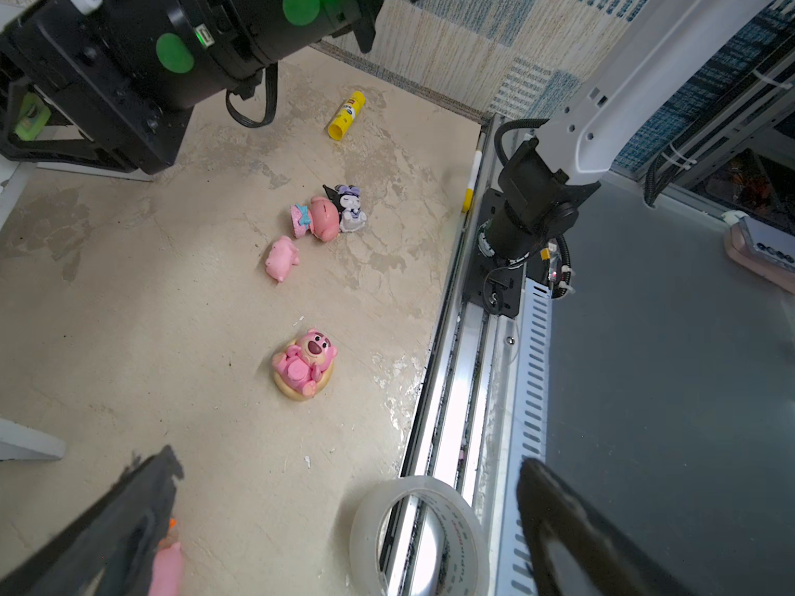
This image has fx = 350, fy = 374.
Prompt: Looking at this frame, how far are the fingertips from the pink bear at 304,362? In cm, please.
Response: 23.3 cm.

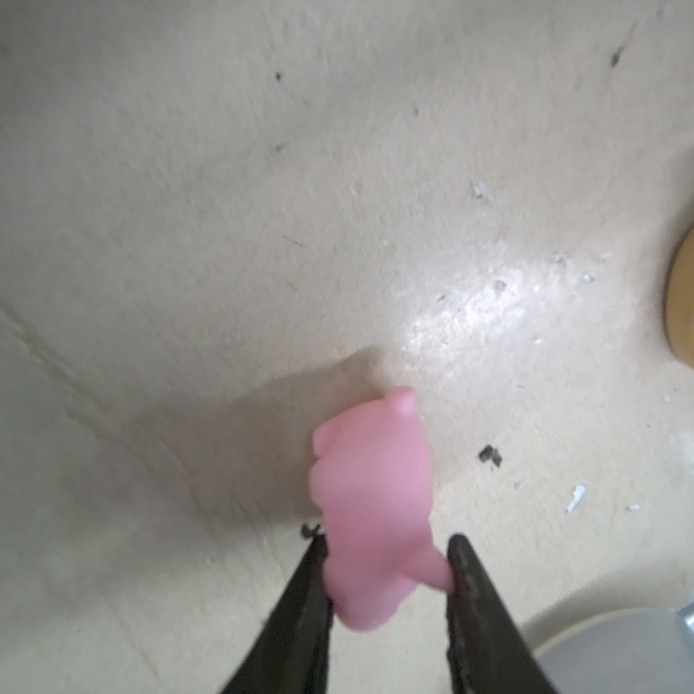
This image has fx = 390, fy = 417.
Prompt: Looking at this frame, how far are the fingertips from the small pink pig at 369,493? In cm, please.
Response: 2.8 cm.

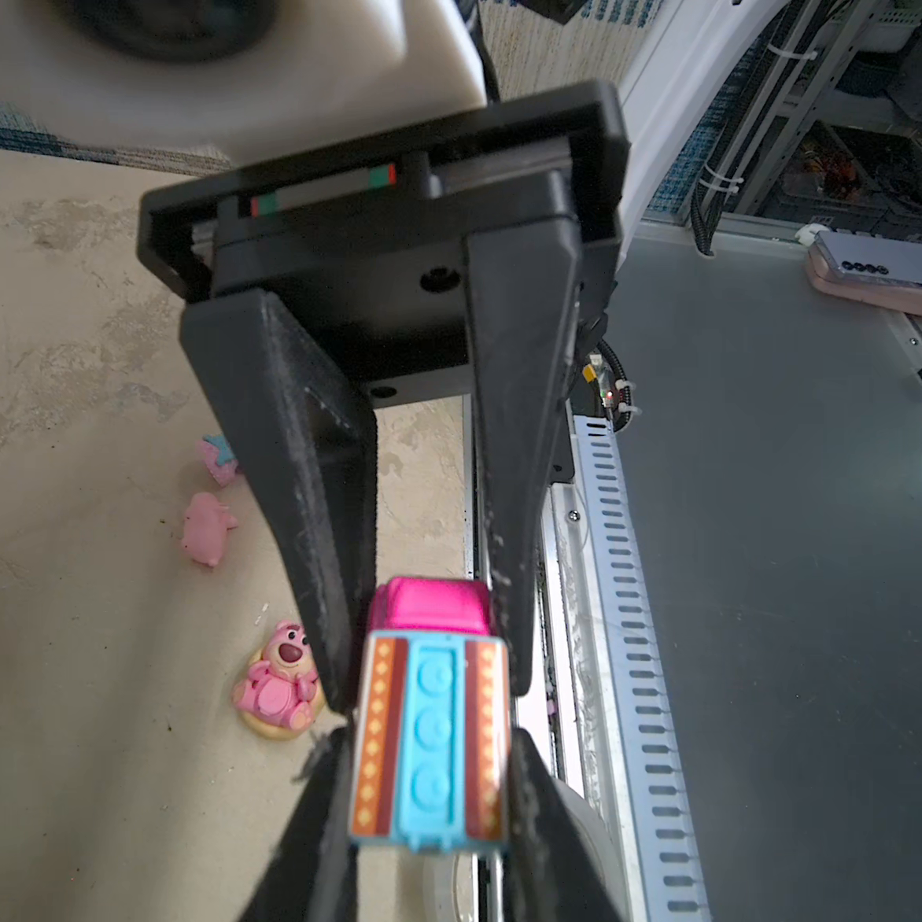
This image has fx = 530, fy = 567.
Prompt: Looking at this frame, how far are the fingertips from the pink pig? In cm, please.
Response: 31.2 cm.

